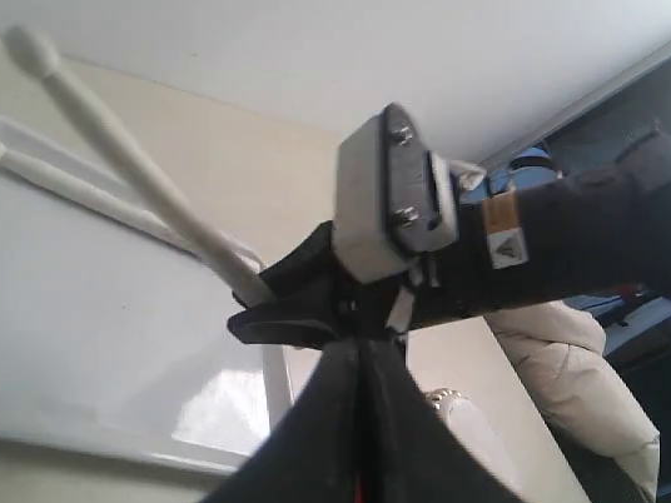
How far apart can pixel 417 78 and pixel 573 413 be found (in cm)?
64.1

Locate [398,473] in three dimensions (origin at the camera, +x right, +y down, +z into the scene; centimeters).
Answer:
(0.8, 2.6, 7.5)

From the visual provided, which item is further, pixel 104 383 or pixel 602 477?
pixel 602 477

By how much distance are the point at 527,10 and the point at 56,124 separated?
0.691m

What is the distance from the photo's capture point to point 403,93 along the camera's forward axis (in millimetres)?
921

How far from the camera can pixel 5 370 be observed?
1.031 ft

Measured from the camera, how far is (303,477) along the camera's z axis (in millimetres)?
73

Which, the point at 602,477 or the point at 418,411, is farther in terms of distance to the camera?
the point at 602,477

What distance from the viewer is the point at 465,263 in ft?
0.945

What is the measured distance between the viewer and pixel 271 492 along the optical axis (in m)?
0.070

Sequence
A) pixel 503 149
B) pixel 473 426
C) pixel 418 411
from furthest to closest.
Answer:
pixel 503 149 → pixel 473 426 → pixel 418 411

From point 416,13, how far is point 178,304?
473 millimetres

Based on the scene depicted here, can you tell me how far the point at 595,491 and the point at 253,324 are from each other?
0.994 meters

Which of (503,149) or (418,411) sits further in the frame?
(503,149)

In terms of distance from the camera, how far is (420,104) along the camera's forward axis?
1000 millimetres

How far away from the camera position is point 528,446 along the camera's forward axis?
874 mm

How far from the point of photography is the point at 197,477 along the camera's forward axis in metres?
0.378

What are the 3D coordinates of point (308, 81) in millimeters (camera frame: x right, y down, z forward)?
(-33, -206, 741)

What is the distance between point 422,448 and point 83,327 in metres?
0.326

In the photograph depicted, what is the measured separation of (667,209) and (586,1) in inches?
33.34

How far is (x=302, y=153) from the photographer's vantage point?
78.6cm

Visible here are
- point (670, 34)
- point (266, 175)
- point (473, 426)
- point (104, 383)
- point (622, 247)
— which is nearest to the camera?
point (622, 247)

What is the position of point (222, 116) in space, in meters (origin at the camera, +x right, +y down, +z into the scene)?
(-0.121, -0.144, 0.657)
